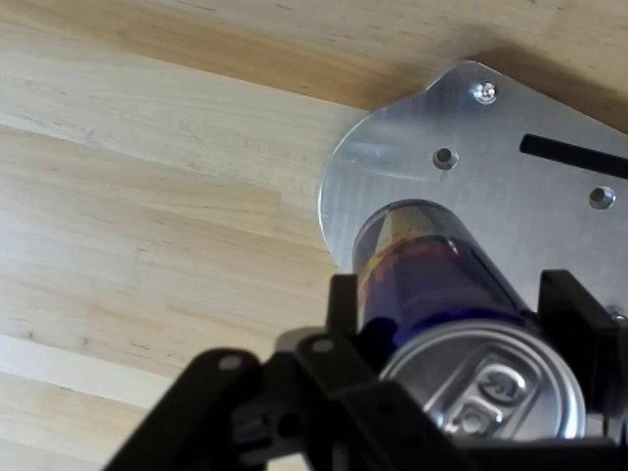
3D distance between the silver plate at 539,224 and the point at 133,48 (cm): 29
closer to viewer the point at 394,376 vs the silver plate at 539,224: point at 394,376
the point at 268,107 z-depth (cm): 40
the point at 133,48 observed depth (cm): 40
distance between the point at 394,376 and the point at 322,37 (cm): 29
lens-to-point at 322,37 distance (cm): 38
